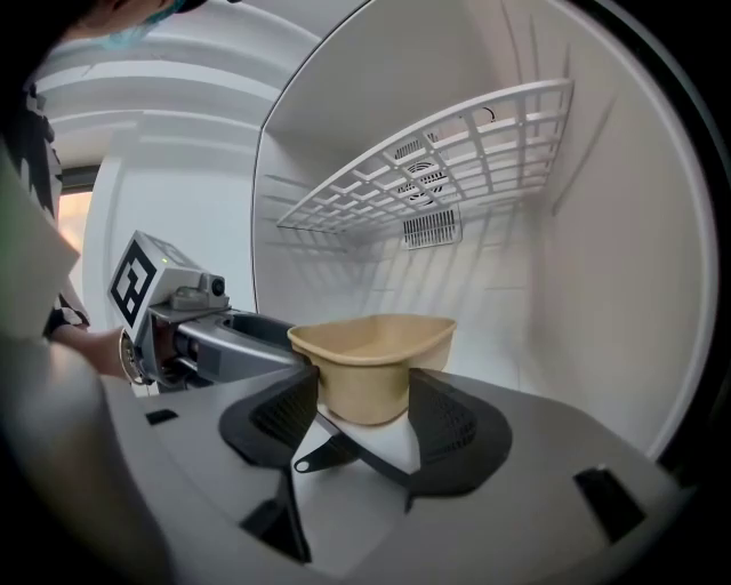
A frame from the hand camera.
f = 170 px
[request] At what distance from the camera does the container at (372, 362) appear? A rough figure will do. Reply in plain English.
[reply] The depth is 8 centimeters.
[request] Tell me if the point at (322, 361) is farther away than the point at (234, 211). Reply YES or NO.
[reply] NO.
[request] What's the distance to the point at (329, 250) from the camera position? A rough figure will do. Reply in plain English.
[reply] About 34 centimeters.
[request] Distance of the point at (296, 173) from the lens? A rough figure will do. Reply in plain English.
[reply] 28 centimeters or so.
